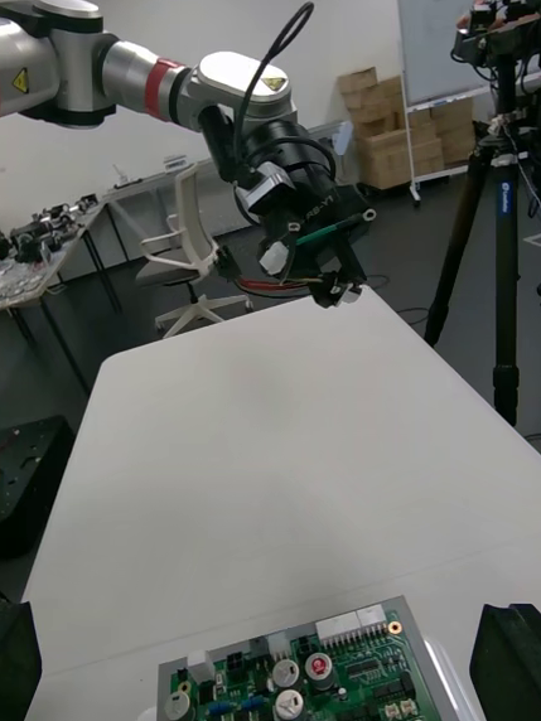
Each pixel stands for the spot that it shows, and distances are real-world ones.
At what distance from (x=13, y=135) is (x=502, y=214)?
4665 millimetres

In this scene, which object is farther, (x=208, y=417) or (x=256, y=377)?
(x=256, y=377)

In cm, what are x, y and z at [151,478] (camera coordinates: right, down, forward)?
(-19.8, 19.7, 81.7)

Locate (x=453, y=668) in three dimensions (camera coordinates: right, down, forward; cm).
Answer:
(16.8, 28.3, 44.3)

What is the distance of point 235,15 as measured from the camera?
4281mm

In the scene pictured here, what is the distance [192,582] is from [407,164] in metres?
4.632

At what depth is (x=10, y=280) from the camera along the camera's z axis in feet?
8.723

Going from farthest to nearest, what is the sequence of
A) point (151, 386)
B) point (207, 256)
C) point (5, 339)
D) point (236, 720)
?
point (5, 339) > point (207, 256) > point (151, 386) > point (236, 720)

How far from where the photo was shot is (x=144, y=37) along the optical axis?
168.20 inches

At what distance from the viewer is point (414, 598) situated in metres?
0.518

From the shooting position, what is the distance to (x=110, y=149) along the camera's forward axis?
14.910ft

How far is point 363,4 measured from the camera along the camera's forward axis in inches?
171.46

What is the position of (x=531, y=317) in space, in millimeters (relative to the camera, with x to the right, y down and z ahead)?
(1231, -204, 2356)

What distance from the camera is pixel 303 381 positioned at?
968 millimetres

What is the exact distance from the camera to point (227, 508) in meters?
0.709

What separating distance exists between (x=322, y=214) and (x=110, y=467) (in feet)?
2.034

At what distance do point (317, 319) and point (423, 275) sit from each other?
207.4cm

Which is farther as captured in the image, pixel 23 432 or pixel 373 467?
pixel 23 432

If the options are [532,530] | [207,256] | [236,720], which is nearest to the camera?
[236,720]

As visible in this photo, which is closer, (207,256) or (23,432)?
(23,432)

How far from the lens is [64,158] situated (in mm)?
4520

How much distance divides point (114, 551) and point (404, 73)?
14.611 ft

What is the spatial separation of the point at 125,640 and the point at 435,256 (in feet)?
10.348
